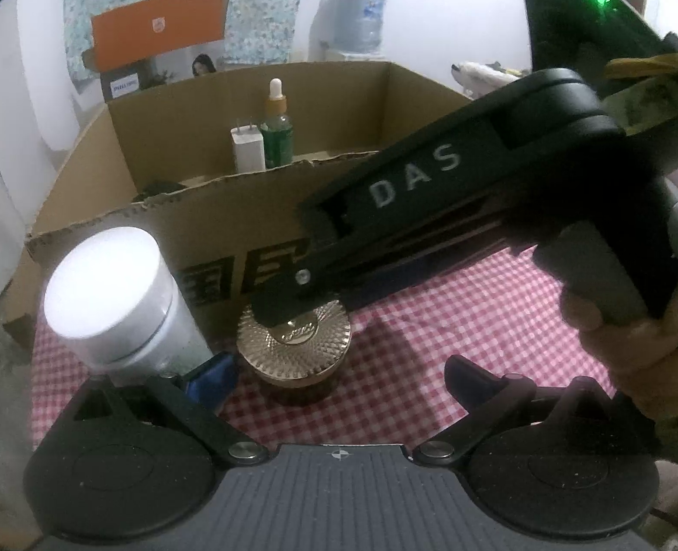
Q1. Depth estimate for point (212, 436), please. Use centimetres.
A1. 6.4 cm

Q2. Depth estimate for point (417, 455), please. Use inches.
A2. 2.4 in

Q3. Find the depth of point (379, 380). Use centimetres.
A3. 17.7 cm

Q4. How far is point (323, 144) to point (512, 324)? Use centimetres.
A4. 26.9 cm

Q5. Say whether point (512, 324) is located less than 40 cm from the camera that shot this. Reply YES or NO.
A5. YES

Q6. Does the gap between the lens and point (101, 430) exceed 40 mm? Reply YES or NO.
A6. YES

